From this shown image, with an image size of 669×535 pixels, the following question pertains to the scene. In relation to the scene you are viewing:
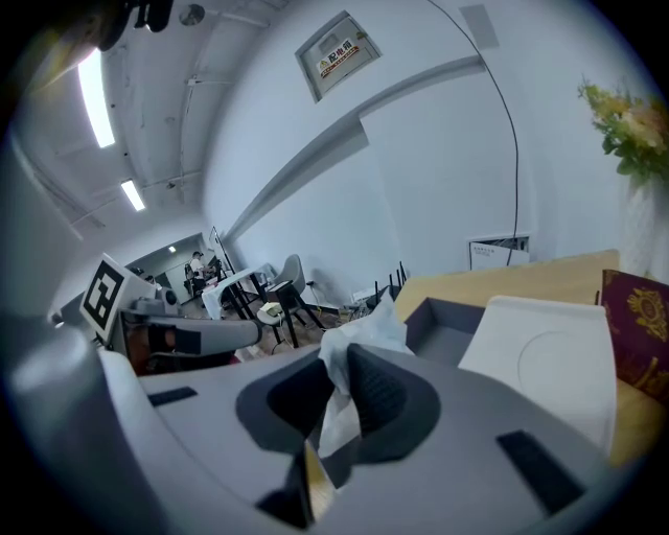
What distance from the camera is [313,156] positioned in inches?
39.62

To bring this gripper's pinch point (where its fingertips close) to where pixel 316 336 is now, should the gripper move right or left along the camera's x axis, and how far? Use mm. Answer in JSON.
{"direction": "left", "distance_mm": 220}

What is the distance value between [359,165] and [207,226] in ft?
15.173

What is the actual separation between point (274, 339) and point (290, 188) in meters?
1.578

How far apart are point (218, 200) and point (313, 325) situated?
267.0cm

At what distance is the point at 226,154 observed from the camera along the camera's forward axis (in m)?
1.557

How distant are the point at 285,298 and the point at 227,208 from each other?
81.37 inches

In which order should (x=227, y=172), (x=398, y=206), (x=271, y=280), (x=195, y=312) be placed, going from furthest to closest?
(x=195, y=312) → (x=227, y=172) → (x=271, y=280) → (x=398, y=206)

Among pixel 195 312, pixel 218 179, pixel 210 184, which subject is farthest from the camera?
pixel 195 312

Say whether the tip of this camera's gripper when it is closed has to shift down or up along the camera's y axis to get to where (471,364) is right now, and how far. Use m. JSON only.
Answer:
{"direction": "down", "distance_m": 0.033}

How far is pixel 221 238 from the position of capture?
2.902 metres

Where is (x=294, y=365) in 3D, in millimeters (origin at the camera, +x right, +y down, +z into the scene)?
(-23, 50, 71)

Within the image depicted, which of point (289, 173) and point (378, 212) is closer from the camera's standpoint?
point (378, 212)

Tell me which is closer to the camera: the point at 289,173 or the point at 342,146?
the point at 342,146

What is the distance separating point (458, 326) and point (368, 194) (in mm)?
902

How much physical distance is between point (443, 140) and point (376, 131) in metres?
0.328

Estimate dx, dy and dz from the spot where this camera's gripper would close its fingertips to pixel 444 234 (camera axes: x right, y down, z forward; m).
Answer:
(0.523, -0.210, 0.574)

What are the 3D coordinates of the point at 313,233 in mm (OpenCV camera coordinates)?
(-233, -295, 1380)

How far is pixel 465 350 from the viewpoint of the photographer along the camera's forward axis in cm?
16.5

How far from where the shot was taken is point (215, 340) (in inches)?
4.14

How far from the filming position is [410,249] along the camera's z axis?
825 millimetres

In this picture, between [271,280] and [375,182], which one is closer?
[375,182]

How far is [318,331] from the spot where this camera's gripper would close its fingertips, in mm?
1566

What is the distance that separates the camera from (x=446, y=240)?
2.254ft

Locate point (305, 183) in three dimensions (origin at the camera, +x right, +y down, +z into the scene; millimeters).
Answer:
(-272, -679, 1184)

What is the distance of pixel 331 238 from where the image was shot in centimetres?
127.0

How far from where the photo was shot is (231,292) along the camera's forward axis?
183.9 centimetres
